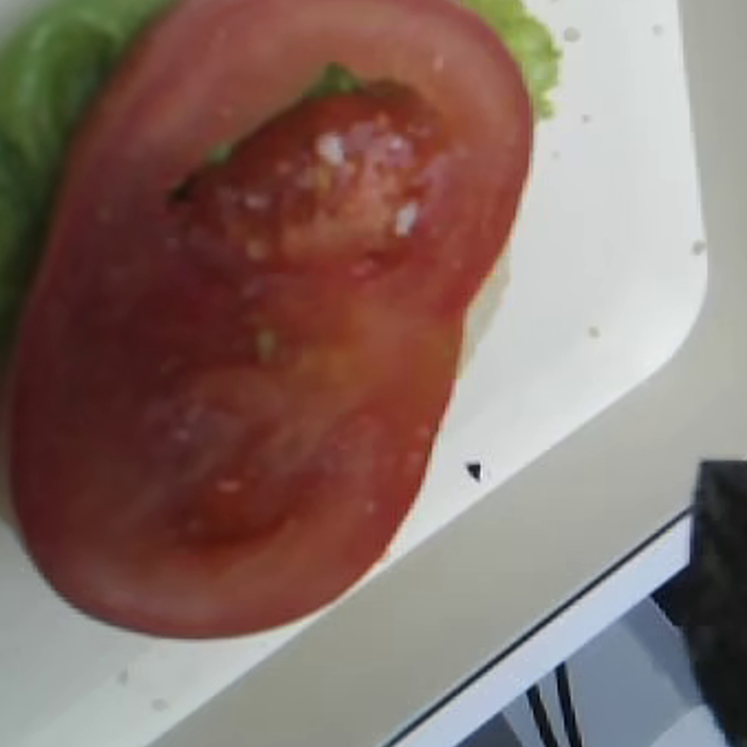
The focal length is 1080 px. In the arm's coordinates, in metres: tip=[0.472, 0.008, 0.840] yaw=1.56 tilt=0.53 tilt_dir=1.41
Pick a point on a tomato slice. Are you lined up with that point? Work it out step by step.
Tomato slice: pixel (236, 366)
Spot straight below the gripper: (220, 442)
Offset right in the image ≈ 0.003 m
Offset up in the image ≈ 0.010 m
Image right, in the arm's axes = (cos(yaw), sin(yaw)) = (cos(1.56), sin(1.56)) = (0.011, 1.000)
Image up, in the arm's axes = (-sin(yaw), cos(yaw)) = (-1.000, 0.011)
Move = offset right * image right + offset up * image up = 0.003 * (0.011, 1.000) + 0.010 * (-1.000, 0.011) = (-0.010, 0.003) m
New position = tip + move = (0.472, 0.008) + (-0.010, 0.003) = (0.462, 0.011) m
Distance to move = sqrt((-0.010)^2 + 0.003^2) = 0.010 m
Lined up (within 0.02 m)? 0.010 < 0.02, so yes
